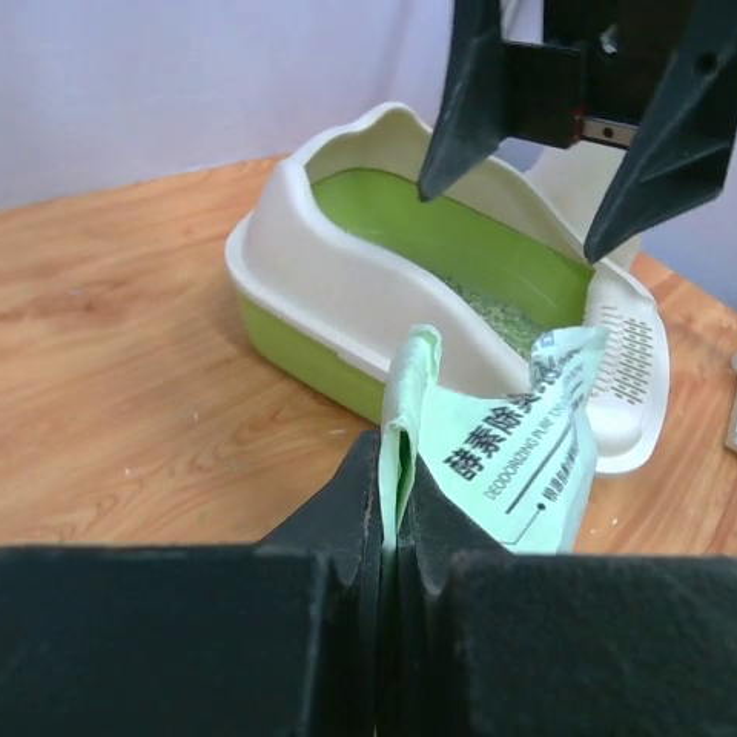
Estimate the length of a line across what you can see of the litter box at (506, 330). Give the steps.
True size ~ 33.5 cm
Edges: (263, 192), (662, 419)
Size in the image = sqrt((662 - 263)**2 + (419 - 192)**2) = 459 px
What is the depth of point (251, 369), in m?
0.487
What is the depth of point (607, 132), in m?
0.304
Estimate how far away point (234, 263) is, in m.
0.434
